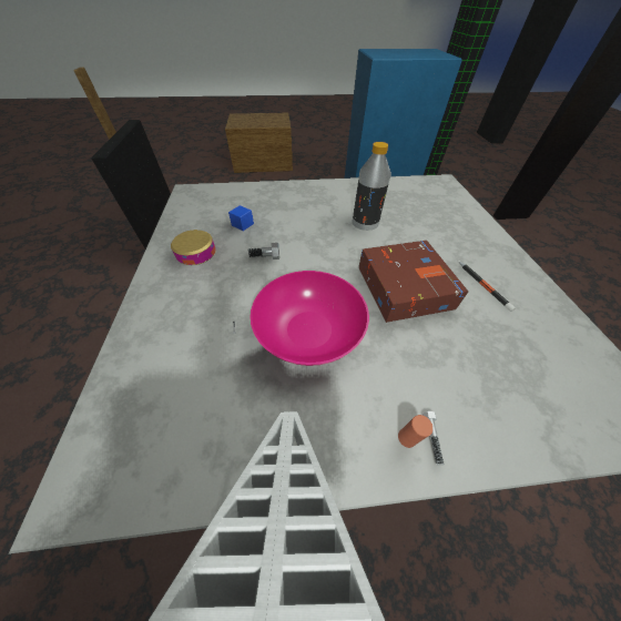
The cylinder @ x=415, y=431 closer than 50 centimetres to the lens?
yep

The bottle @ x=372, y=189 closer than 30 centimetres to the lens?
nope

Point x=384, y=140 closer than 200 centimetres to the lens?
yep

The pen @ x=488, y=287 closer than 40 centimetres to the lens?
nope

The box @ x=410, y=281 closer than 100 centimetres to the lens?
yep

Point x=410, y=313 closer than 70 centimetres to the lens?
yep

